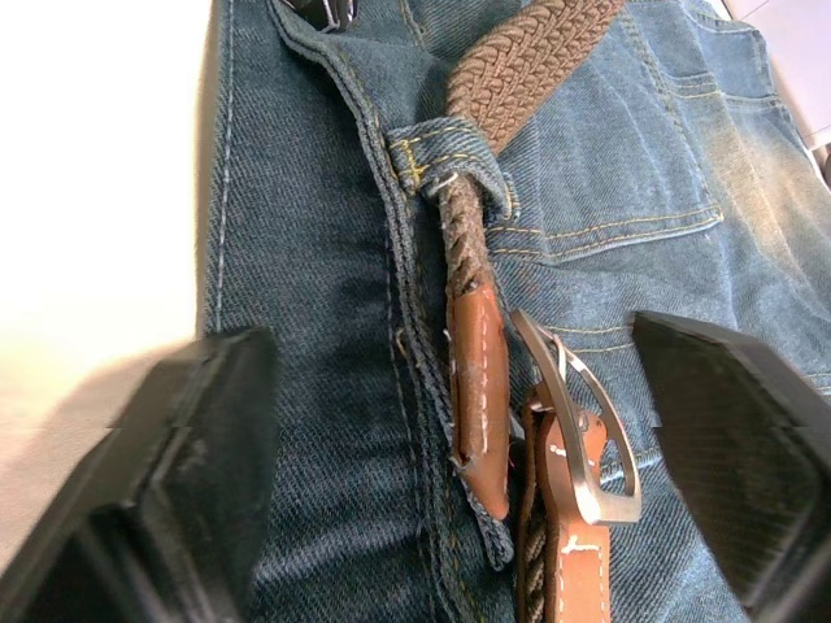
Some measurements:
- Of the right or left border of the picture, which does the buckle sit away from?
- left
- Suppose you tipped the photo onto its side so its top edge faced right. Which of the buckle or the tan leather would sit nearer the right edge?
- the tan leather
